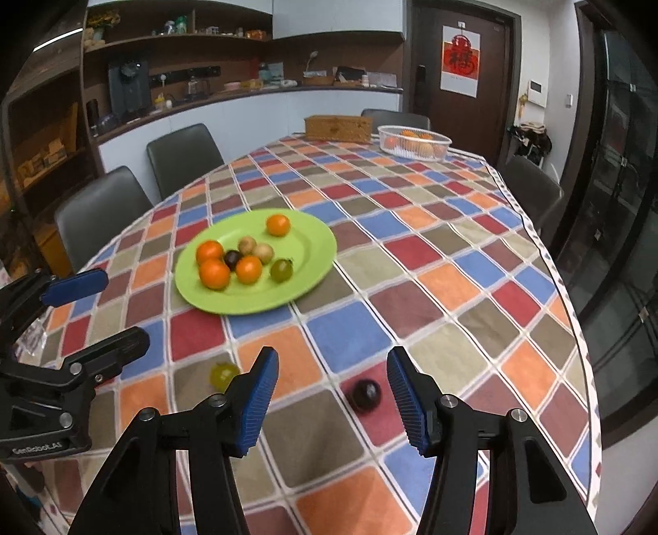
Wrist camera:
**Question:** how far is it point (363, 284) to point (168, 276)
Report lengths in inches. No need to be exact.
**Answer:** Approx. 11 in.

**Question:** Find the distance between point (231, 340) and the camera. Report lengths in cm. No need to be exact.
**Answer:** Approx. 24 cm.

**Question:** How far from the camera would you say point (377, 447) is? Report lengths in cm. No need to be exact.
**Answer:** Approx. 17 cm.

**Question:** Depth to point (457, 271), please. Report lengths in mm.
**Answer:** Approx. 318 mm.

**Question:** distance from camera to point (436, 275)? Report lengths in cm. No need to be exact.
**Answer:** Approx. 31 cm.

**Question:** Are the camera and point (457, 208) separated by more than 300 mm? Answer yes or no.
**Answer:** Yes.

